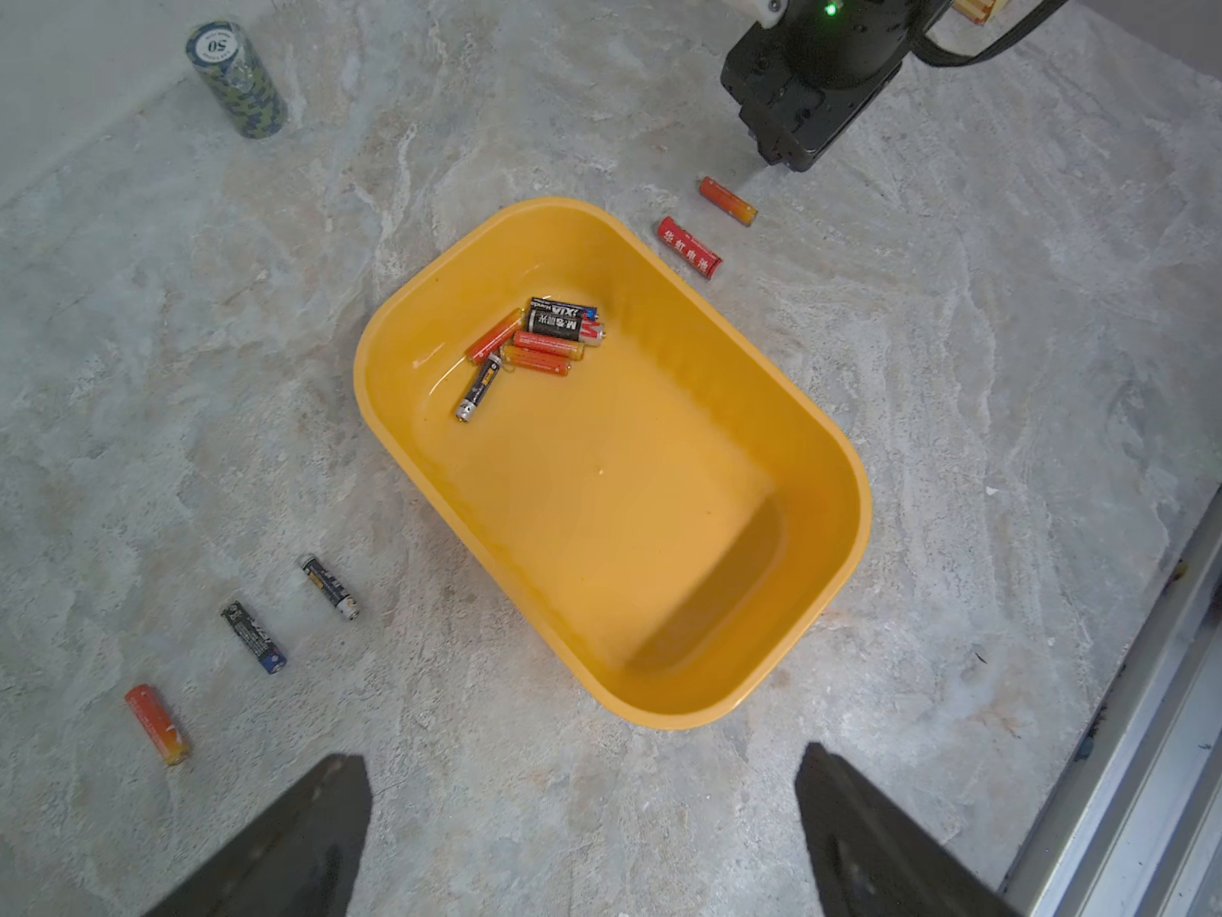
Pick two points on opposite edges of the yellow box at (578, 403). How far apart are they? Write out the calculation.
Real size ~ 24.1 cm
Edges: (446, 251), (791, 649)
Apparent size = sqrt((791 - 446)**2 + (649 - 251)**2) = 527 px
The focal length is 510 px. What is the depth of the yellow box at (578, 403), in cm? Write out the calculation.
Depth = focal length * real size / apparent size = 510 * 24.1 / 527 = 23.3 cm
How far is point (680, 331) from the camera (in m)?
0.284
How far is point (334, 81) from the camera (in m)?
0.368
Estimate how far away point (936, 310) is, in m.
0.338
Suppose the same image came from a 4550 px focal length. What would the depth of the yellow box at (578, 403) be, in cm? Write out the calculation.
Depth = focal length * real size / apparent size = 4550 * 24.1 / 527 = 208.1 cm
